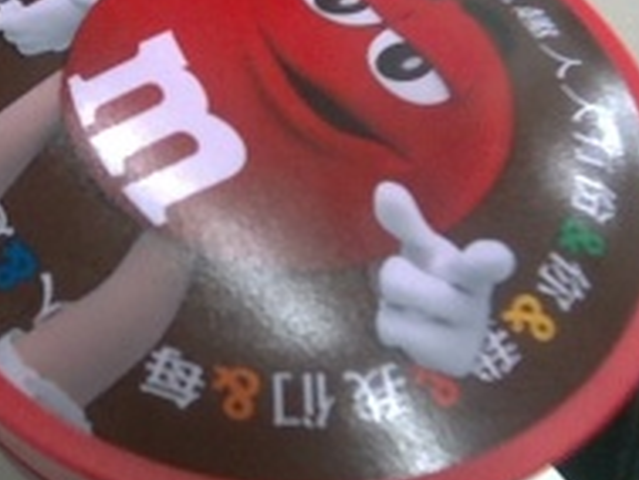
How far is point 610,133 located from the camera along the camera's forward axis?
5.9cm

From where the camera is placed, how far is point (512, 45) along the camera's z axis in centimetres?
6.1

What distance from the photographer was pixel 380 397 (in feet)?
0.15

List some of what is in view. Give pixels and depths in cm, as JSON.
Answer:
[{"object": "round candy tub", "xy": [275, 190], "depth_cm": 4.9}]

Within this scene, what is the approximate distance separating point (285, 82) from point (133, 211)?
16mm

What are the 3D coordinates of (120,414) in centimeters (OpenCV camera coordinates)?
(-1.1, 1.0, 4.1)

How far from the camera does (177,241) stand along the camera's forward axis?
4.6cm

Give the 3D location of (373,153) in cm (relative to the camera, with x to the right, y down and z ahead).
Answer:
(0.4, -0.6, 5.3)

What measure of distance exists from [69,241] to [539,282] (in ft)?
0.10

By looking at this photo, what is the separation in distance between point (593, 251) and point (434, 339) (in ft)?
0.04

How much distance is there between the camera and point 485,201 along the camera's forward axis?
0.05 meters

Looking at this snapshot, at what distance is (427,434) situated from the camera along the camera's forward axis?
4.4 cm

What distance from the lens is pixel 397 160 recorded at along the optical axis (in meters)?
0.05

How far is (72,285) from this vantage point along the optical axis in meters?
0.04
